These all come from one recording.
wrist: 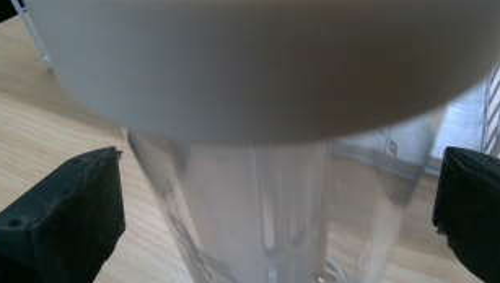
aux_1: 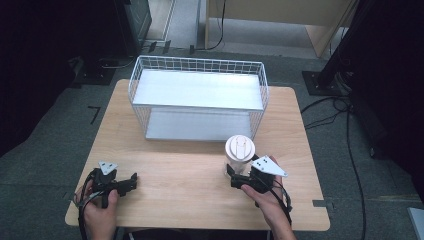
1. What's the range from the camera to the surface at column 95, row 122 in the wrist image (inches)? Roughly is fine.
From the lens, the surface at column 95, row 122 in the wrist image is about 11 inches away.
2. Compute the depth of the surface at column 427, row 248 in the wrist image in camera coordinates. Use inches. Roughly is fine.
The camera is separated from the surface at column 427, row 248 in the wrist image by 7 inches.
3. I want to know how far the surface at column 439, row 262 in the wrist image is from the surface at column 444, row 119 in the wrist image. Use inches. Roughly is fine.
A string stretched from the surface at column 439, row 262 in the wrist image to the surface at column 444, row 119 in the wrist image would measure 4 inches.
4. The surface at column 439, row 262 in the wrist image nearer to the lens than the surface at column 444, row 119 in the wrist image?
yes
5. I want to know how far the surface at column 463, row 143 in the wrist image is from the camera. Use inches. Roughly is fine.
In camera coordinates, the surface at column 463, row 143 in the wrist image has a depth of 9 inches.
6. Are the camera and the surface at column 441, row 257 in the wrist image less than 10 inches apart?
yes
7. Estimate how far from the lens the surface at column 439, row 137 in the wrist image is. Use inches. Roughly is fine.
The camera depth at the surface at column 439, row 137 in the wrist image is 9 inches.
